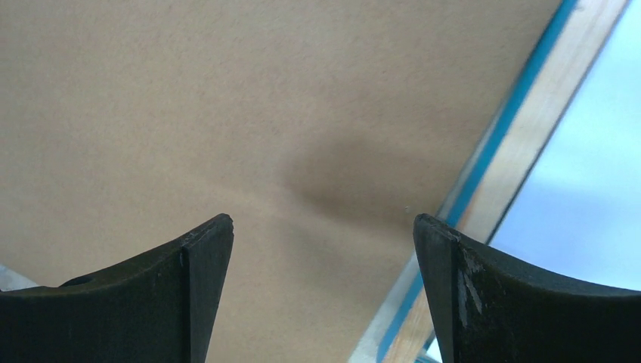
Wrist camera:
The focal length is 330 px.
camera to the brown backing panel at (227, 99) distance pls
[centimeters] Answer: 17.1
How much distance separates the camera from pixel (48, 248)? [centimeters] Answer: 24.9
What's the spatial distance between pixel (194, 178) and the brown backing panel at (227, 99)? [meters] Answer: 0.053
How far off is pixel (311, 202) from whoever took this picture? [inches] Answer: 7.0
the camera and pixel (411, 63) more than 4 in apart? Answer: Yes
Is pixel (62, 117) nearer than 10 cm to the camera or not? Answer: No
